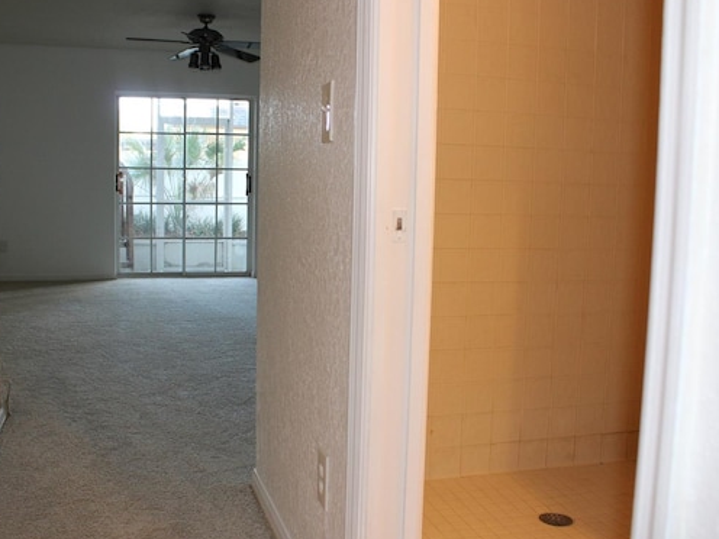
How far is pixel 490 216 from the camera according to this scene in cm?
269

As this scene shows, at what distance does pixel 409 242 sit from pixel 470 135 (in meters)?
1.20

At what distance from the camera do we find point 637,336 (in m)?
2.94

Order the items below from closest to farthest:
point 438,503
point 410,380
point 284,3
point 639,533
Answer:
point 639,533 < point 410,380 < point 284,3 < point 438,503

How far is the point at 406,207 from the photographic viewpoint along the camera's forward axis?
1528 mm

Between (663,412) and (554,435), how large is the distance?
2391mm

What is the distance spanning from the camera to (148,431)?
3.16m

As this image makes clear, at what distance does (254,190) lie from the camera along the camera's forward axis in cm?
828

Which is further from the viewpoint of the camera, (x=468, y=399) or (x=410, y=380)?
(x=468, y=399)

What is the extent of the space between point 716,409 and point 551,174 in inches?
89.6

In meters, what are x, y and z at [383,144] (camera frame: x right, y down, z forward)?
(0.04, -0.23, 1.50)

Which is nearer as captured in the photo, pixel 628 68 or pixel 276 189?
pixel 276 189

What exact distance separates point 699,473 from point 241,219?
26.4ft

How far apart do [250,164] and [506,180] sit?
592 centimetres

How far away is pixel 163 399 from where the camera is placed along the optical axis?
363cm

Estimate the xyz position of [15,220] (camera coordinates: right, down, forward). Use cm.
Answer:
(-336, -47, 785)

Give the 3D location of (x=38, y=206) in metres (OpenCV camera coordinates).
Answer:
(-3.15, -0.62, 7.90)

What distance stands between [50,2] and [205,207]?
9.12 feet

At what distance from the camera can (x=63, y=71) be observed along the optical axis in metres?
7.79

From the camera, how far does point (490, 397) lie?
278 centimetres

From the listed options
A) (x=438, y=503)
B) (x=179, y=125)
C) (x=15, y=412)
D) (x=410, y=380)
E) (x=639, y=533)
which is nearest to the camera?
(x=639, y=533)

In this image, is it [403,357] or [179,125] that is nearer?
[403,357]

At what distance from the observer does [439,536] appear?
90.0 inches
